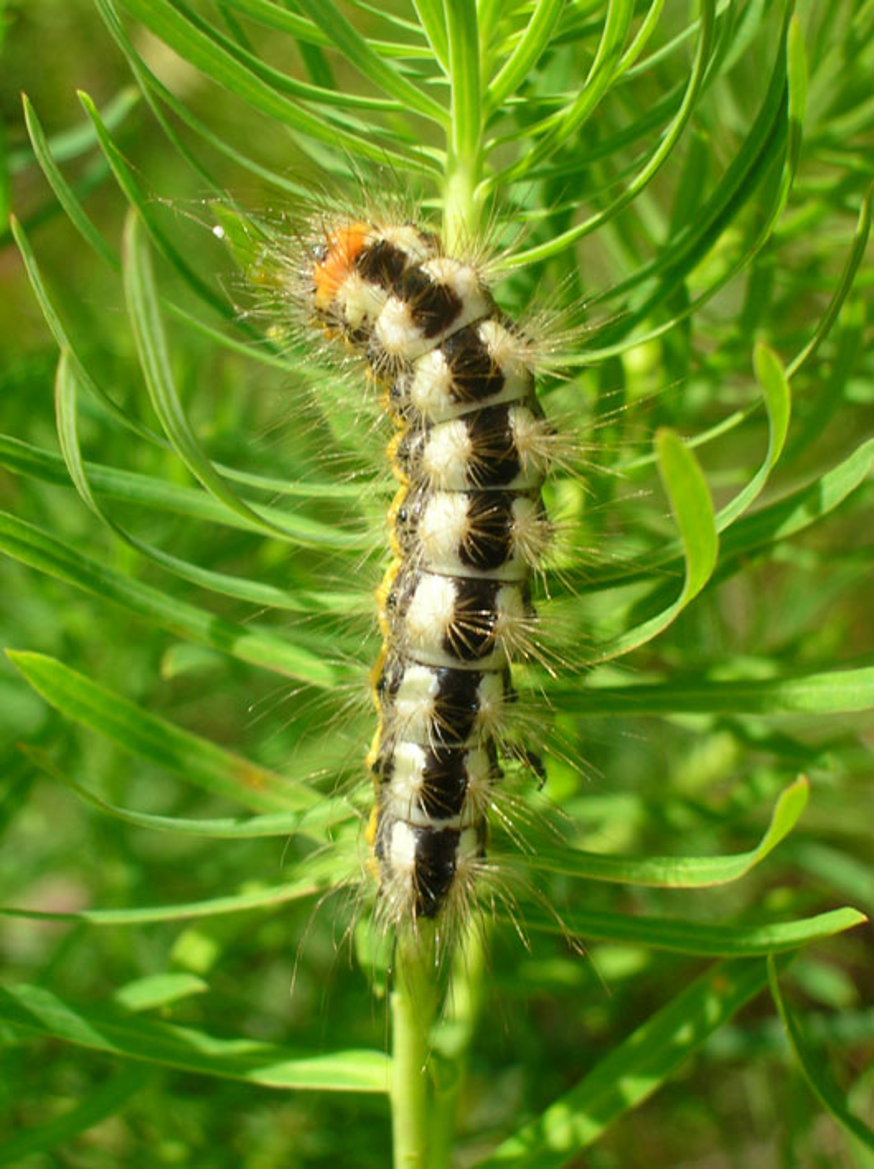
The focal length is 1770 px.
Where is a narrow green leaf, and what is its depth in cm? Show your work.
Pixel: (695, 930)
Edges: (523, 924), (866, 920)
Size in the image = sqrt((866 - 523)^2 + (924 - 920)^2) = 343 px
Real size ≈ 1.7 cm
Distance = focal length * real size / size in the image = 1770 * 1.7 / 343 = 8.8 cm
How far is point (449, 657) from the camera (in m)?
0.10
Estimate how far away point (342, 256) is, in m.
0.10
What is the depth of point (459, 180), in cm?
9.1
